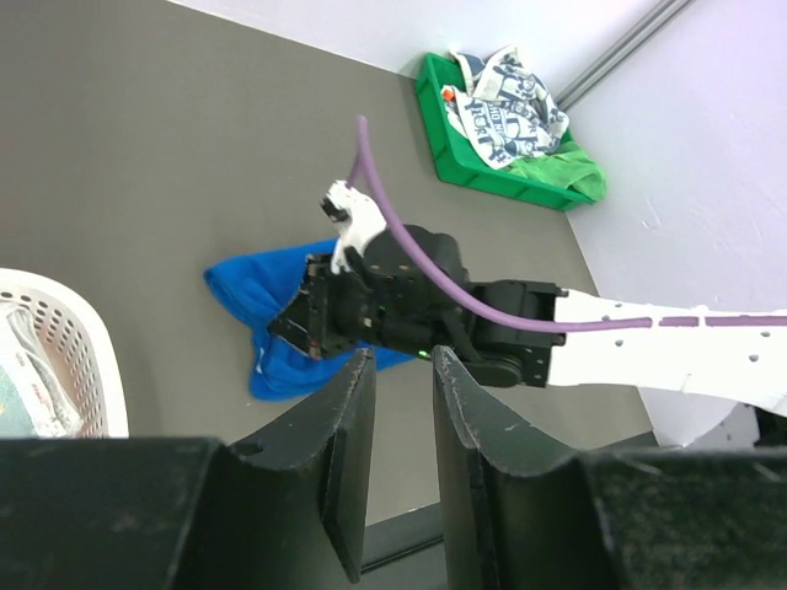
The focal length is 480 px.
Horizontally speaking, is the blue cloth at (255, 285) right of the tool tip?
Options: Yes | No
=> No
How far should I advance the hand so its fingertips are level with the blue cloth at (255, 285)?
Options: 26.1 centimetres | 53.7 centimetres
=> 26.1 centimetres
